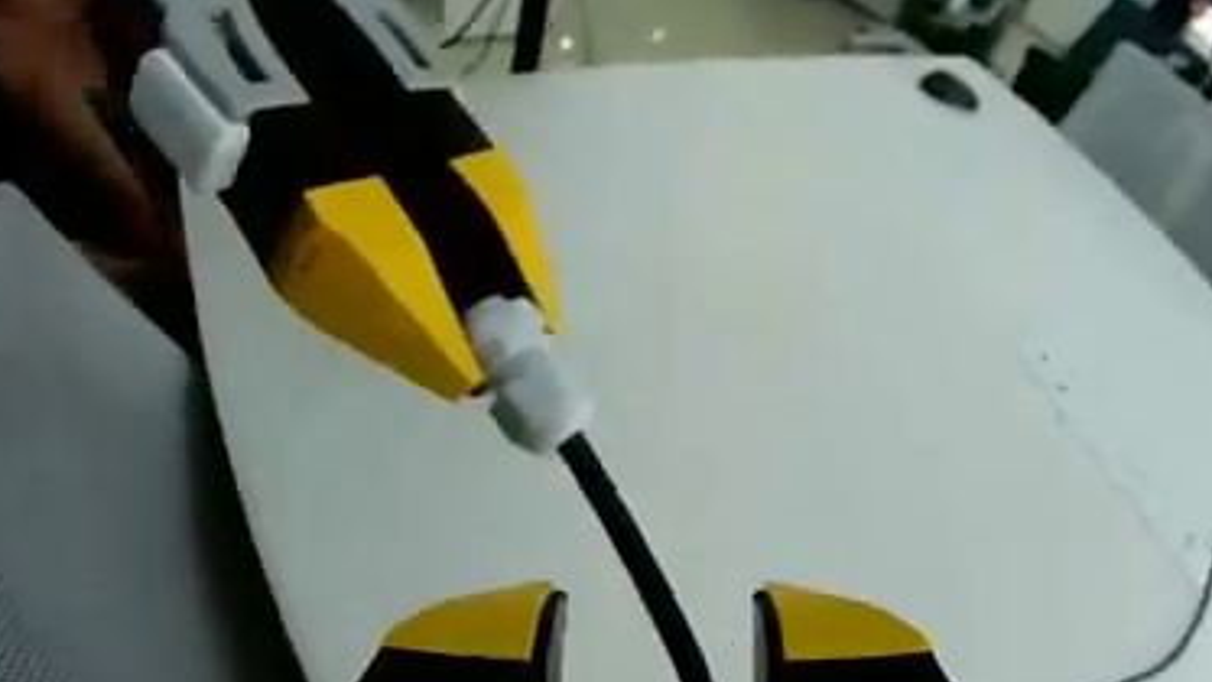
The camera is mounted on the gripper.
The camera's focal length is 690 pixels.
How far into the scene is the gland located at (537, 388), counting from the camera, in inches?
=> Close to 5.2 in.
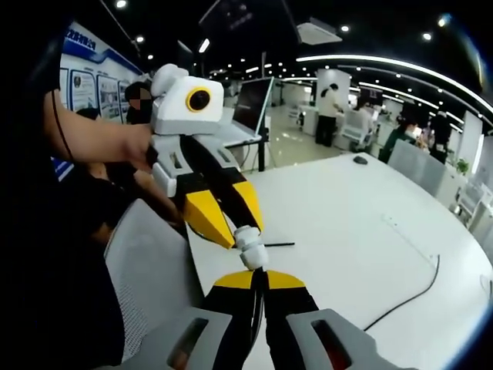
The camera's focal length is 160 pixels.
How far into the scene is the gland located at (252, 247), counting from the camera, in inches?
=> Close to 4.3 in.
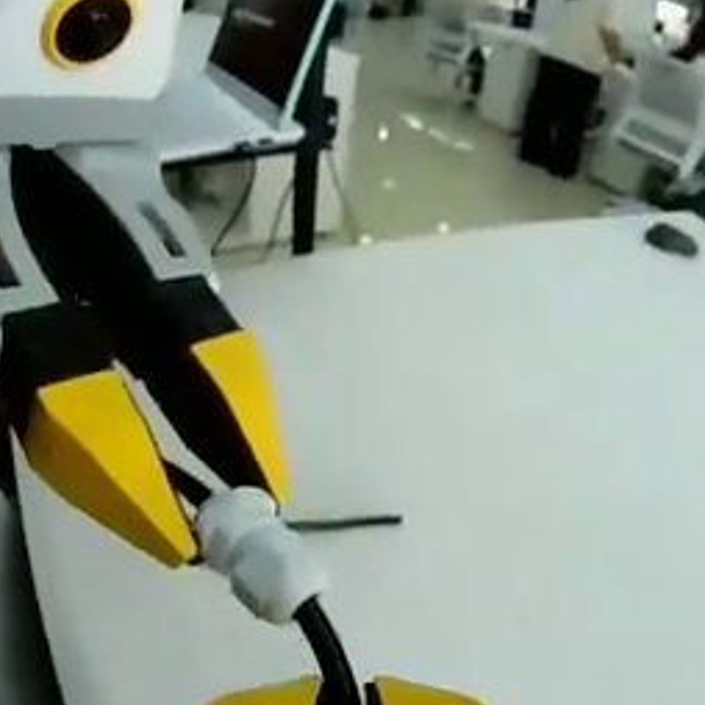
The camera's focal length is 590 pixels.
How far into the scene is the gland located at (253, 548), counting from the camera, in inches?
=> Close to 4.5 in.
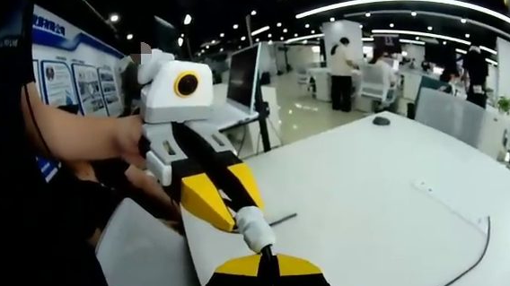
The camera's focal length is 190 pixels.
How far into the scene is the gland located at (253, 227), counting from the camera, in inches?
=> Close to 4.6 in.
